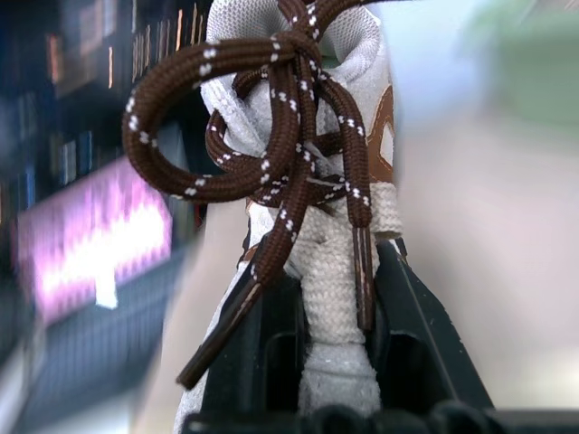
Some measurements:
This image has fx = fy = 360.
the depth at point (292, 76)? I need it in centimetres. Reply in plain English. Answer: 6.5 cm.
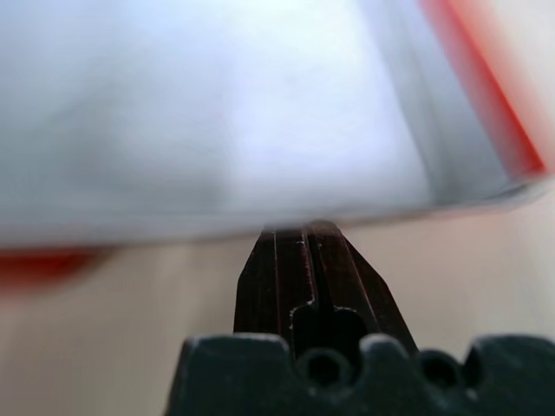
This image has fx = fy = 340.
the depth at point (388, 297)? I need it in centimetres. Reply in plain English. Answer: 6.8 cm.
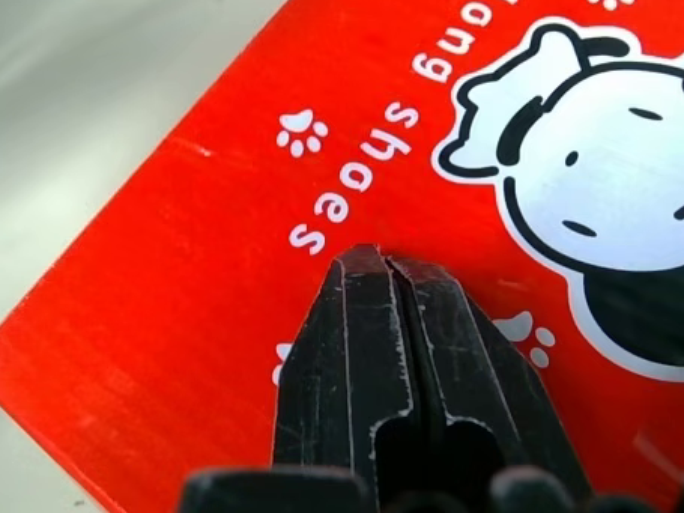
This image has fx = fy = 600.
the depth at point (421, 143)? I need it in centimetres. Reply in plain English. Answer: 12.2 cm.
